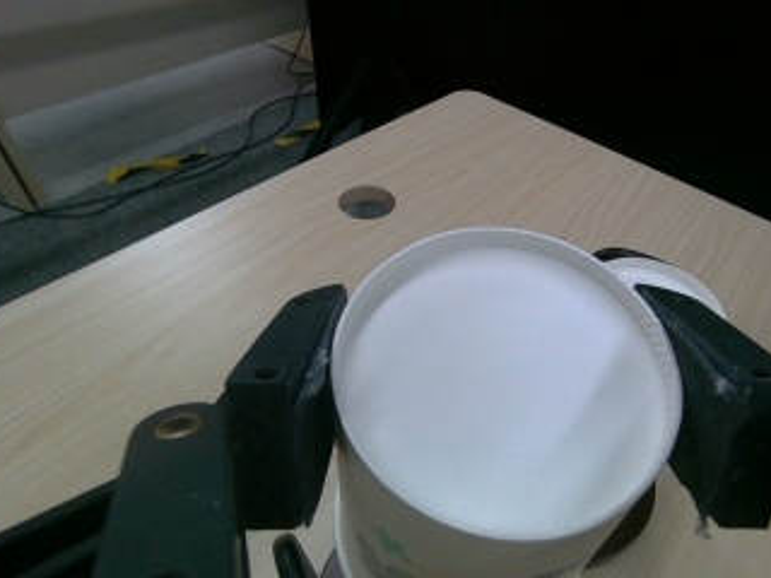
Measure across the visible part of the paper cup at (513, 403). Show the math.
Real span: about 5.1 cm
Edge pixels: (338, 403), (680, 403)
Span in the image = 680 - 338 = 342 px
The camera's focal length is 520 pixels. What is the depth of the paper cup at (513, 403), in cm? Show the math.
Depth = focal length * real span / span in the image = 520 * 5.1 / 342 = 7.8 cm
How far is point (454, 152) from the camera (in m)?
0.53
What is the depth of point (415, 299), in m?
0.09
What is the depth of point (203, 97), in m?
1.72
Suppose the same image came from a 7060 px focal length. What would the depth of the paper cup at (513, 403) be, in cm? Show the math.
Depth = focal length * real span / span in the image = 7060 * 5.1 / 342 = 105.3 cm
